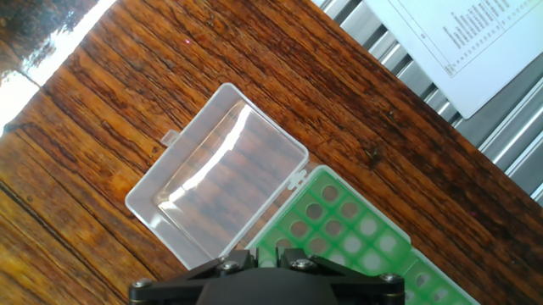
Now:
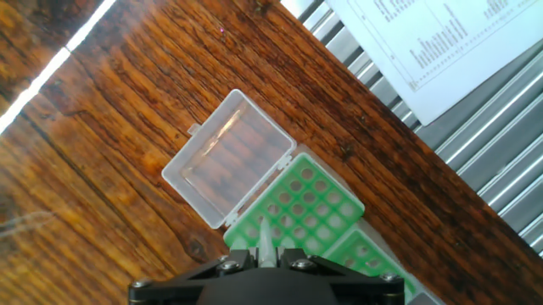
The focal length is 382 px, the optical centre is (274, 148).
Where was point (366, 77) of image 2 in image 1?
[391, 62]
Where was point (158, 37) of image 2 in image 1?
[125, 23]
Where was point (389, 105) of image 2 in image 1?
[422, 95]
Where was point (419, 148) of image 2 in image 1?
[461, 147]
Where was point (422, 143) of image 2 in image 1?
[465, 140]
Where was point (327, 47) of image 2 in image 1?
[341, 26]
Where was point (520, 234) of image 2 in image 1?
out of view
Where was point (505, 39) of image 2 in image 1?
out of view
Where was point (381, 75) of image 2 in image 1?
[410, 59]
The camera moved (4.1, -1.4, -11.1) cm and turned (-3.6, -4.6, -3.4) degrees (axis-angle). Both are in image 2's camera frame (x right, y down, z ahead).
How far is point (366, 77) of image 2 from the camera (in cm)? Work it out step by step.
Same point in image 1: (391, 62)
Lens distortion: small
Without the rotation = (391, 62) rotated by (3.6, 4.6, 3.4) degrees = (434, 42)
Disparity in x = 434 − 366 = 68 px
Pixels from centre = 434 − 274 = 160 px
Depth = (focal length × move right − pixels from centre × move ahead) ÷ disparity = (382 × 4.1 − 160 × (-11.1)) ÷ 68 = (1566.2 − (-1776)) ÷ 68 = 3342.2 ÷ 68 = 49.1 cm
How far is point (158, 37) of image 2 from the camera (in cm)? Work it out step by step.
Same point in image 1: (125, 23)
Lens distortion: small
Without the rotation = (125, 23) rotated by (3.6, 4.6, 3.4) degrees = (165, -8)
Disparity in y = -8 − 37 = -45 px
Pixels from centre = -8 − 148 = -156 px
Depth = (focal length × move down − pixels from centre × move ahead) ÷ disparity = (382 × (-1.4) − (-156) × (-11.1)) ÷ (-45) = (-534.8 − 1731.6) ÷ (-45) = -2266.4 ÷ (-45) = 50.4 cm
